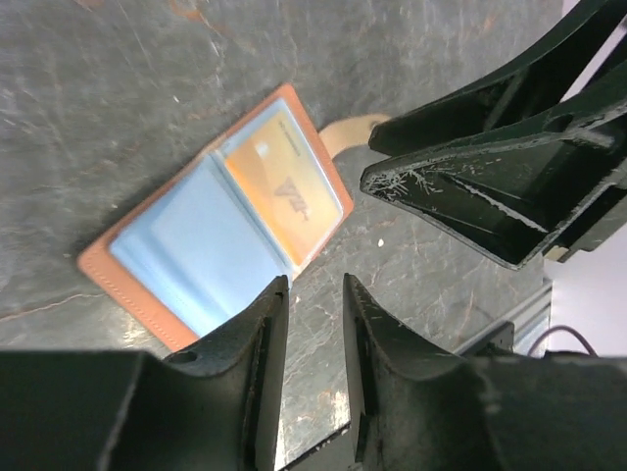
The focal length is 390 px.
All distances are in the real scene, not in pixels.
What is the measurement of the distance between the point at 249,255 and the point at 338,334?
11.7 centimetres

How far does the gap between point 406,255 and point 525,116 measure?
0.198m

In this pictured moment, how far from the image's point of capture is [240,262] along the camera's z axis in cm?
22.5

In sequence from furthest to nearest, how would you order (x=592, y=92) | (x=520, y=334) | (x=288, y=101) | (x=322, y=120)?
(x=520, y=334) > (x=322, y=120) > (x=288, y=101) > (x=592, y=92)

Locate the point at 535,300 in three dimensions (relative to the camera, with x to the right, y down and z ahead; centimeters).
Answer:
(36.8, 10.9, 64.9)

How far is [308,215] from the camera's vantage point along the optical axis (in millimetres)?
259

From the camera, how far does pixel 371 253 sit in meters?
0.325

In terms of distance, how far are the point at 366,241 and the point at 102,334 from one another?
0.202m

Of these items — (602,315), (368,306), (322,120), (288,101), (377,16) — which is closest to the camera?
(368,306)

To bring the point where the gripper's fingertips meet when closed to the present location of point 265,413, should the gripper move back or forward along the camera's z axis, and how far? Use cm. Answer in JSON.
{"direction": "back", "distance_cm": 6.4}

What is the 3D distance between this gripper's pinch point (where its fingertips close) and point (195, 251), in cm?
8.7

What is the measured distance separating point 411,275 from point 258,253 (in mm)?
191

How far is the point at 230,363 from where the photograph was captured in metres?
0.068

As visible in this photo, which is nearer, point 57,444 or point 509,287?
point 57,444

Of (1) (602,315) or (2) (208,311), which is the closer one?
(2) (208,311)

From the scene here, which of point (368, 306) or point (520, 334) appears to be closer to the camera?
point (368, 306)

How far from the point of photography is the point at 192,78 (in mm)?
202

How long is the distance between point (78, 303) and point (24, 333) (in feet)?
0.075

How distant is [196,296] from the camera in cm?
20.9

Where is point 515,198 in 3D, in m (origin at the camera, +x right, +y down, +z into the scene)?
(0.084, -0.016, 0.163)

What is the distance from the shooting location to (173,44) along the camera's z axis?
19.3 cm

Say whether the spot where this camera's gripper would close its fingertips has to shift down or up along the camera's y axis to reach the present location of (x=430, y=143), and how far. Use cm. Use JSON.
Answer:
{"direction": "up", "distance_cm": 6.8}

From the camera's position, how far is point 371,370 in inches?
2.86

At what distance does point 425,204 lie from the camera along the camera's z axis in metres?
0.176

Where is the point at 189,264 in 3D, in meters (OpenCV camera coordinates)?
(-0.069, 0.015, 0.204)

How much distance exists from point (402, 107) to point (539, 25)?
363 mm

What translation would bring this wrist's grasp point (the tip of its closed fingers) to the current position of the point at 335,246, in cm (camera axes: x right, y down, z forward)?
(1.4, -1.2, 14.3)
